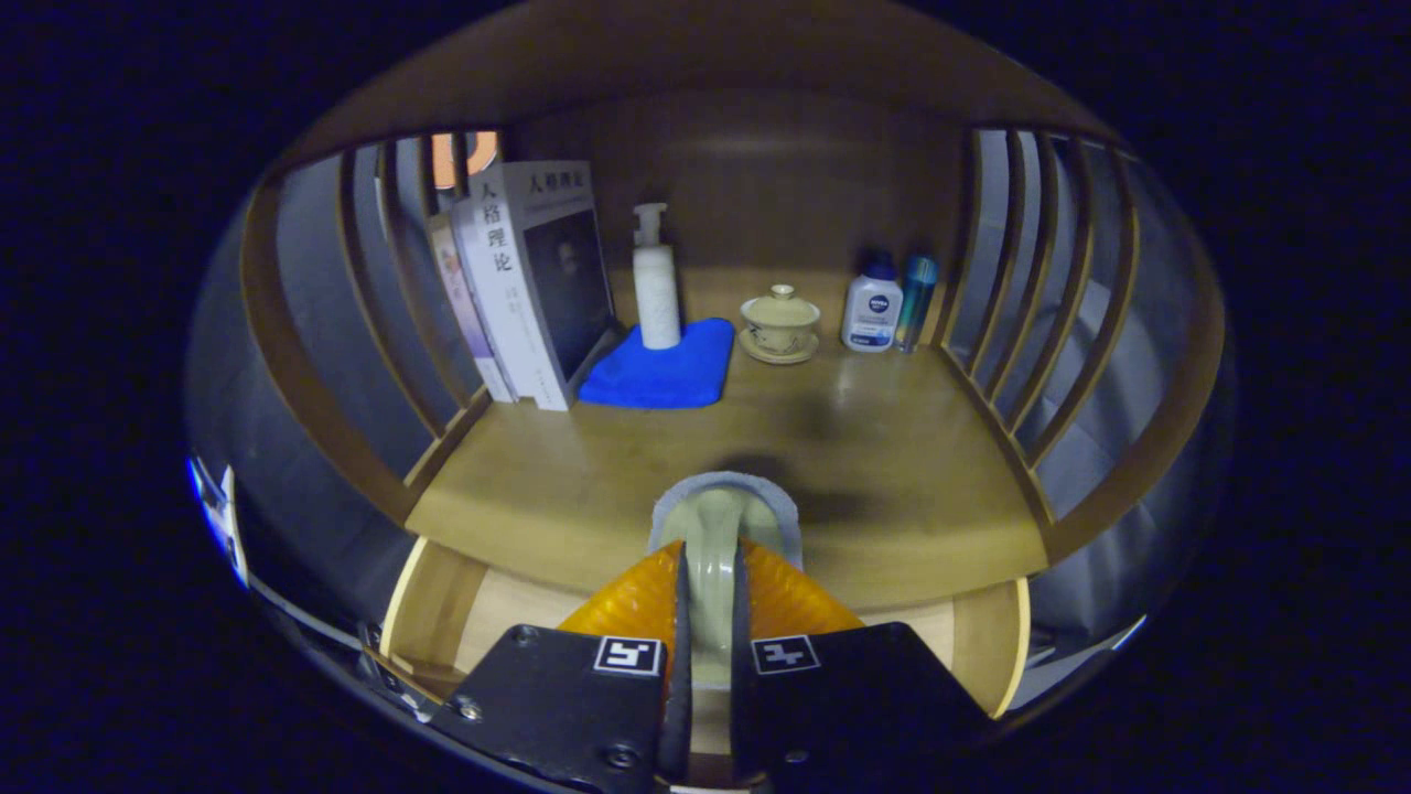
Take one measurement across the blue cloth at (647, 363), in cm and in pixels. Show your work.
True size ~ 12.9 cm
Endpoints: (596, 363), (728, 363)
Apparent size = 728 - 596 = 132 px
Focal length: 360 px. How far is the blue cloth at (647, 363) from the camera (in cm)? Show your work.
Depth = focal length * true size / apparent size = 360 * 12.9 / 132 = 35.2 cm
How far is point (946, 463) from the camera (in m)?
0.238
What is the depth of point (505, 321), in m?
0.264
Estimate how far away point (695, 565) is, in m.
0.115
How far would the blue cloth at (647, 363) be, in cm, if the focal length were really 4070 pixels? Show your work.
Depth = focal length * true size / apparent size = 4070 * 12.9 / 132 = 397.8 cm
